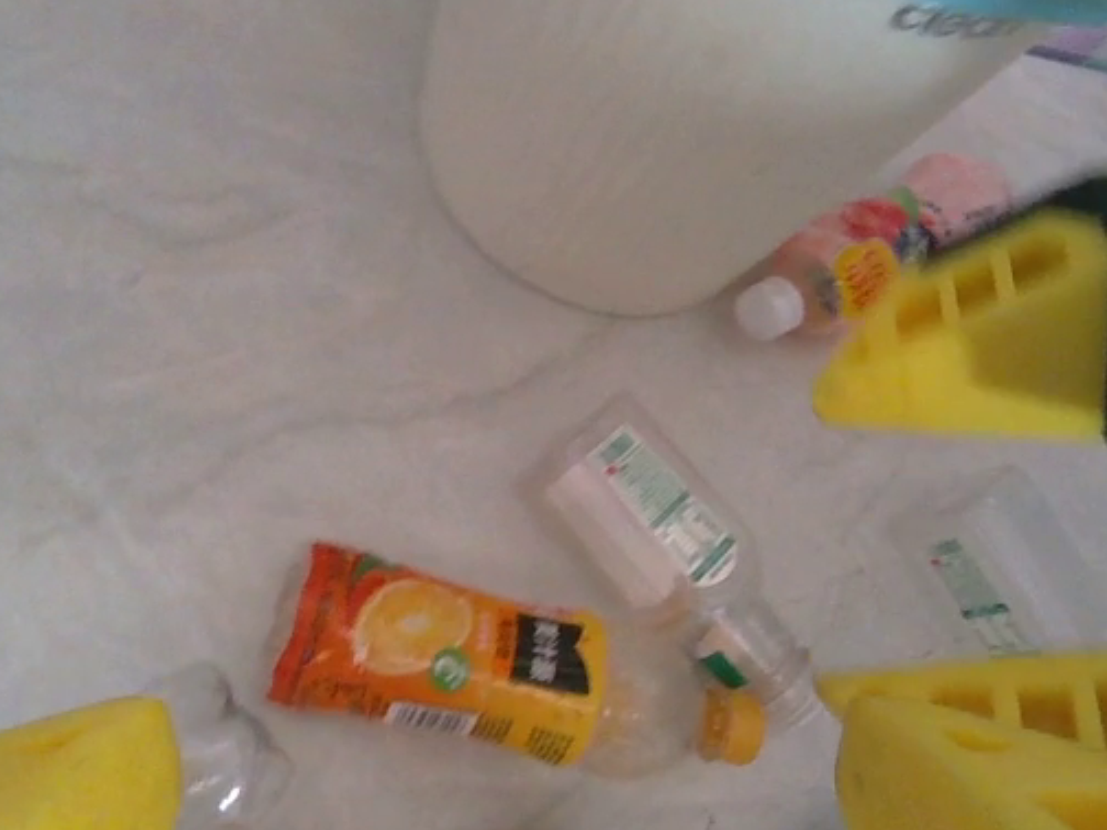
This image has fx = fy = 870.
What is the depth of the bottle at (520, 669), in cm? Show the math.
Real span ≈ 5.3 cm
Edge pixels: (504, 745), (534, 608)
Span in the image = √((534 - 504)² + (745 - 608)²) = 140 px
Depth = focal length · real span / span in the image = 870 · 5.3 / 140 = 32.9 cm
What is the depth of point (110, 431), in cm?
36.8
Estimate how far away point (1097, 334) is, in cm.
16.4
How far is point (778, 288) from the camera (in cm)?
44.9
